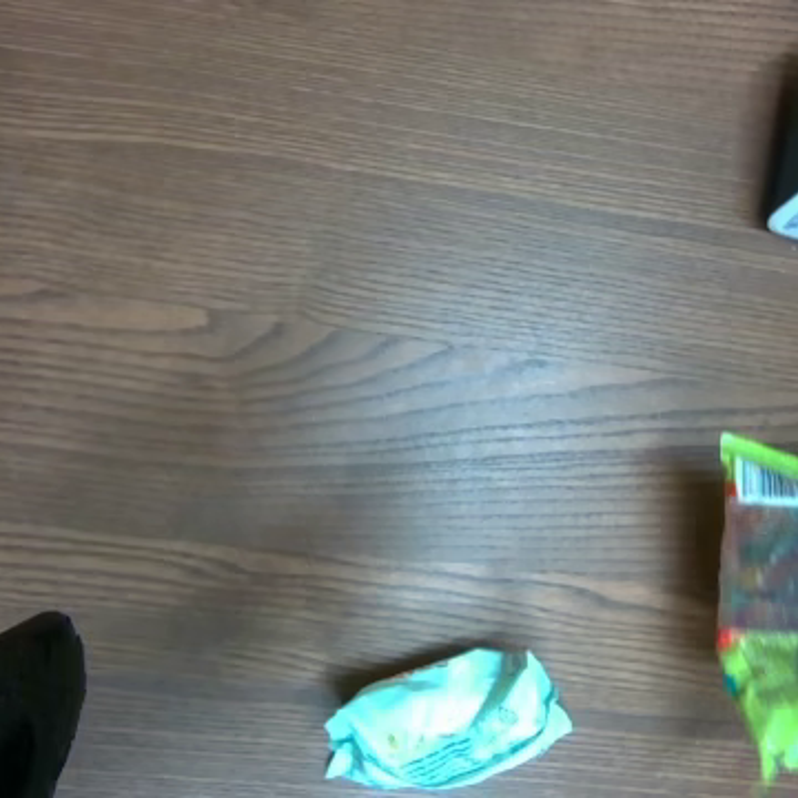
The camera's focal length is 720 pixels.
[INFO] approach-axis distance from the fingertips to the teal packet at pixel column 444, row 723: 173 mm
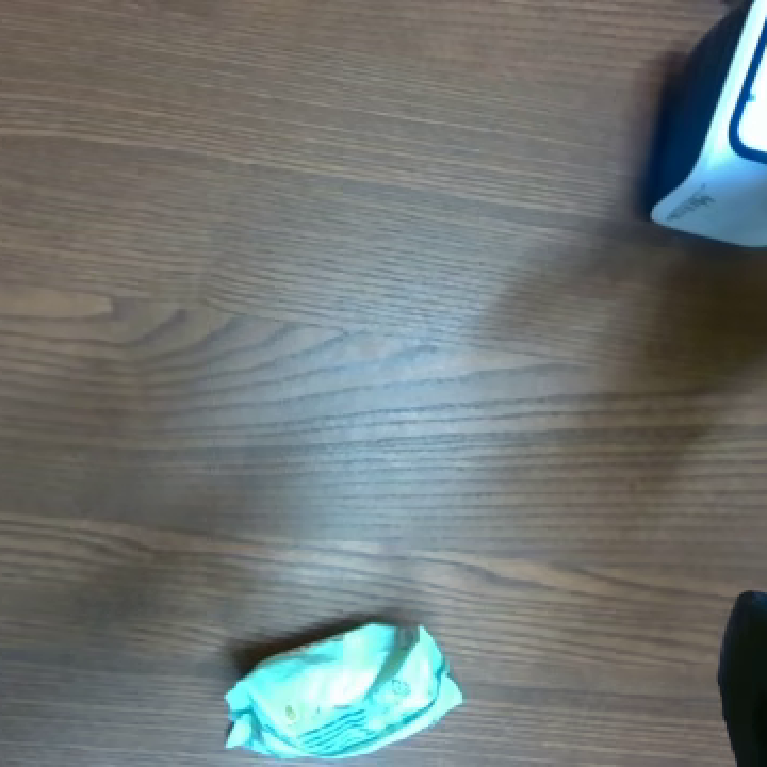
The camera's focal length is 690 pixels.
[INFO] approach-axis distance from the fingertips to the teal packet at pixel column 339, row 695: 173 mm
